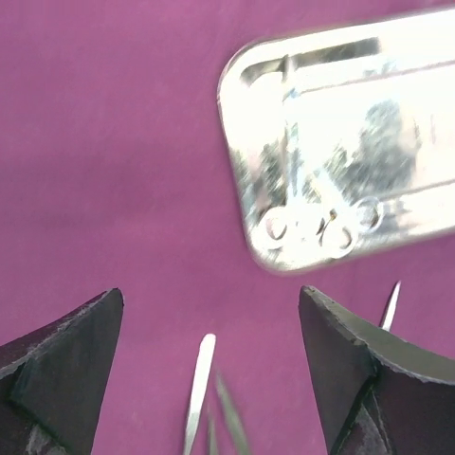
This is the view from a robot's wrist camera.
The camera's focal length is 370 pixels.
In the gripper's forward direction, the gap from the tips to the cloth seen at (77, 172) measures 11.6 cm.
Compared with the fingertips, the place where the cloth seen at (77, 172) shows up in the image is higher.
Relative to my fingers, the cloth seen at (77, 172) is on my left.
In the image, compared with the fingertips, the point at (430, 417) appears lower.
